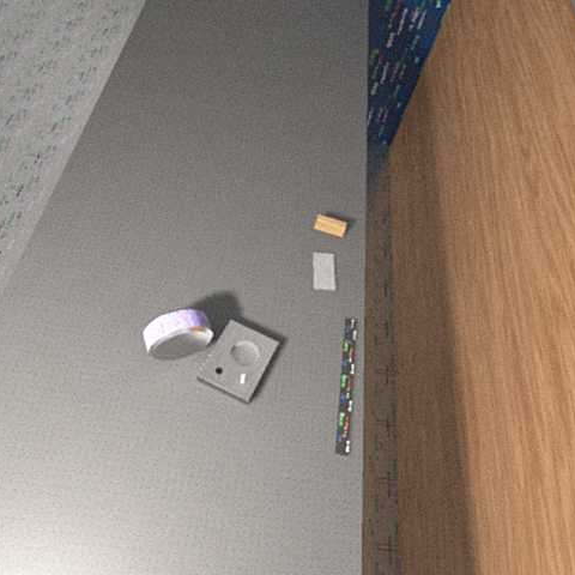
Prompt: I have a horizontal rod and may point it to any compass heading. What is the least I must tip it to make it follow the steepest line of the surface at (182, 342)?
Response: About 90 deg

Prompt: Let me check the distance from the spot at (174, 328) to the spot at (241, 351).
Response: About 0.116 m

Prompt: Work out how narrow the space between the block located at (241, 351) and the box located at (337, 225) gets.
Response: About 0.232 m

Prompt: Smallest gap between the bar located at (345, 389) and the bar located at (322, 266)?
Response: About 0.052 m

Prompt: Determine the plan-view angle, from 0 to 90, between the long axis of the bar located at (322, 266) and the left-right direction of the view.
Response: About 90 deg

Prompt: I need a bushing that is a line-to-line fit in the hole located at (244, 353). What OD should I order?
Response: About 0.039 m

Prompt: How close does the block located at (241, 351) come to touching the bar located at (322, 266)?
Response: About 0.120 m

